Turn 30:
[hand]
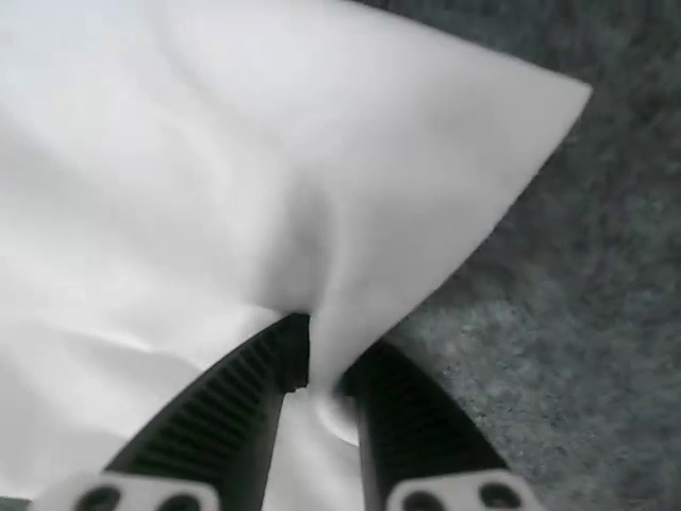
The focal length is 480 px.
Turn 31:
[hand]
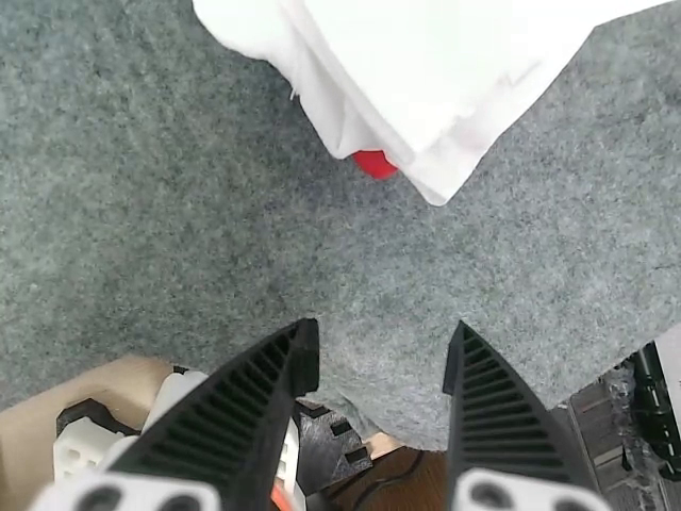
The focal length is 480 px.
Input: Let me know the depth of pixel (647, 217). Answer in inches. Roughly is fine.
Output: Around 9 in.
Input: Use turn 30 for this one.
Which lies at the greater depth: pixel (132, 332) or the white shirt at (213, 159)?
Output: Pixel (132, 332) lies farther out.
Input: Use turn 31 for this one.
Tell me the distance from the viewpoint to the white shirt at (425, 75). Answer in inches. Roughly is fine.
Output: Approximately 5 in.
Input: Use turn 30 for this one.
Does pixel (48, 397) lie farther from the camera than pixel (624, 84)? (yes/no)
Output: yes
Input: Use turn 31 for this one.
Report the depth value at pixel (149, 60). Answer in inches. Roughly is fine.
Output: Looks like 7 in.
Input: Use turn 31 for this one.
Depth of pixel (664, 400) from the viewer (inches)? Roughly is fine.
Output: Roughly 36 in from the viewpoint.
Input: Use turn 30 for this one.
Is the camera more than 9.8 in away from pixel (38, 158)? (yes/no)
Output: no
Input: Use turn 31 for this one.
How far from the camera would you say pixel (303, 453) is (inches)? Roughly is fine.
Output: Looks like 9 in.
